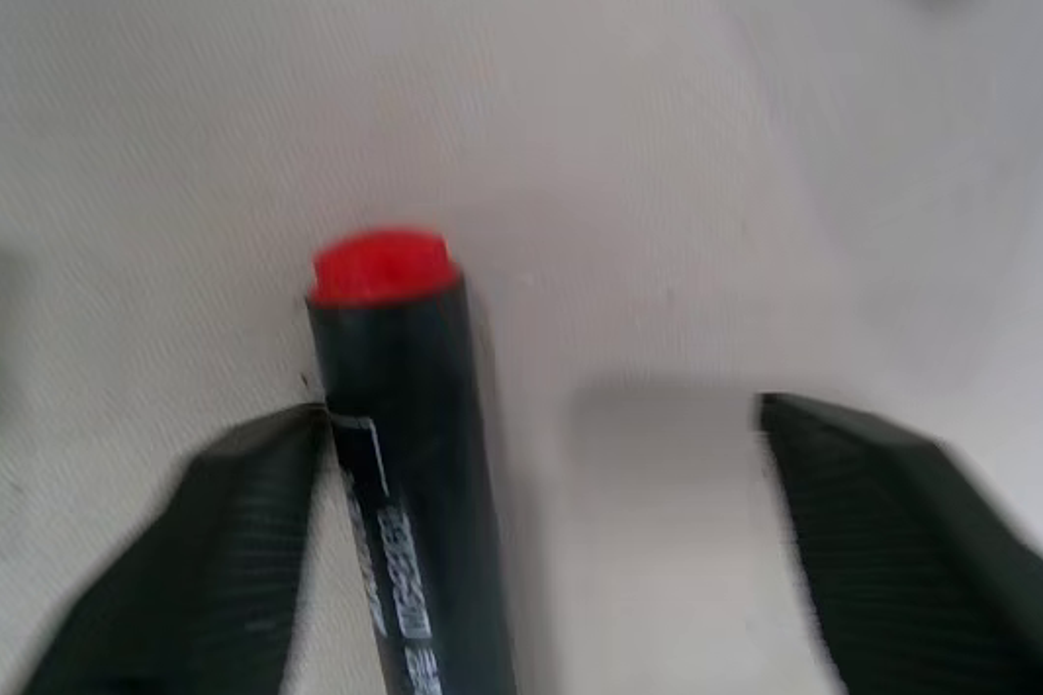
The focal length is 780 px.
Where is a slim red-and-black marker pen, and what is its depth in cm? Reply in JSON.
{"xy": [388, 308], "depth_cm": 8.5}
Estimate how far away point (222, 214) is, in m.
0.093
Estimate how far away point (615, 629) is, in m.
0.121
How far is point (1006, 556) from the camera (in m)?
0.065
